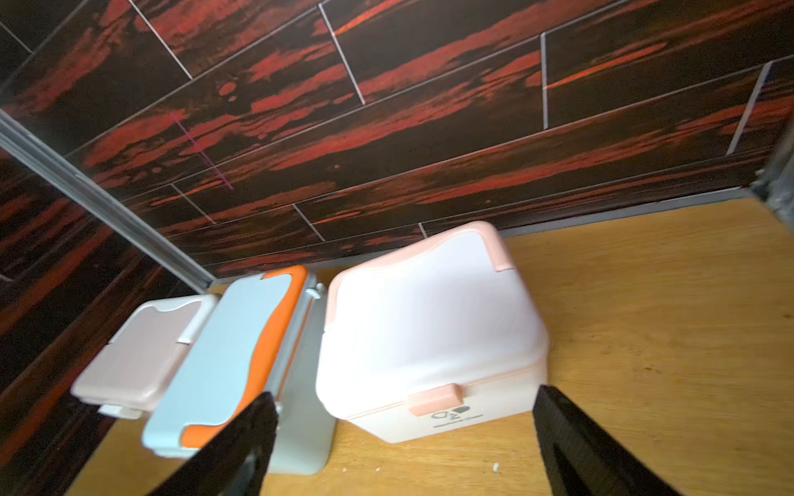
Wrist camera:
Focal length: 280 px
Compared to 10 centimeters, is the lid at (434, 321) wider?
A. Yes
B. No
A. Yes
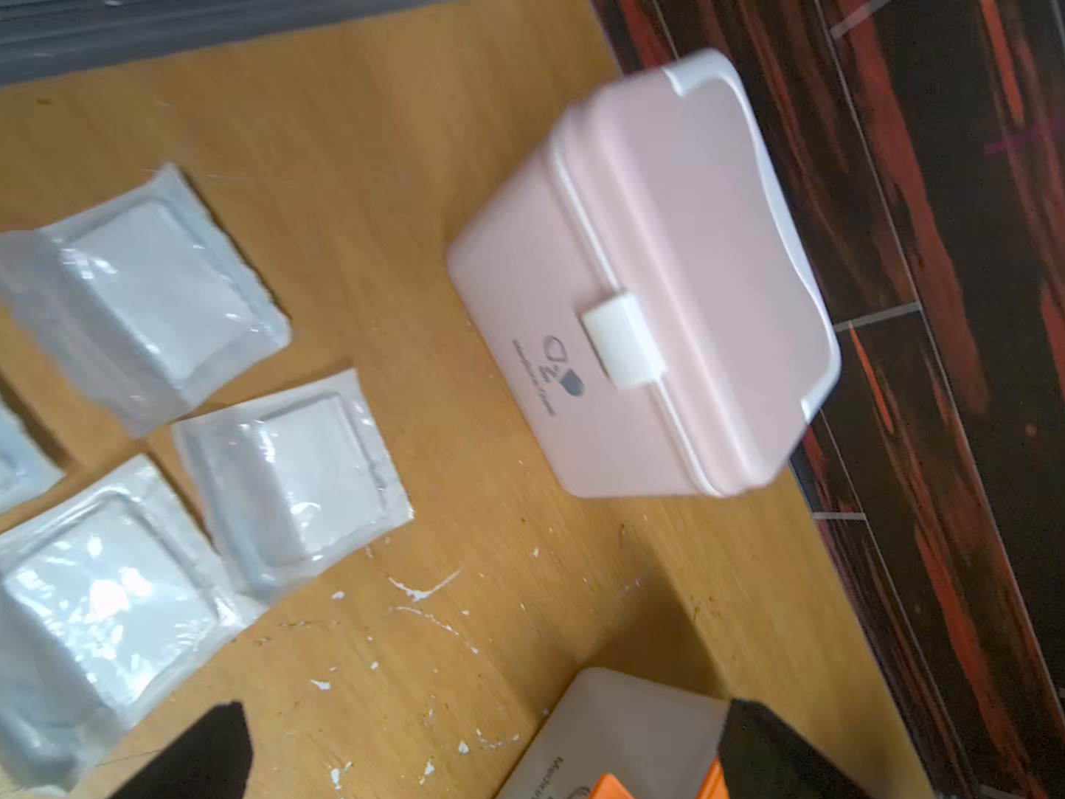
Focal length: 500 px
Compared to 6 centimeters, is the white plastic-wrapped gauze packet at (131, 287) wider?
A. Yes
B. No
A. Yes
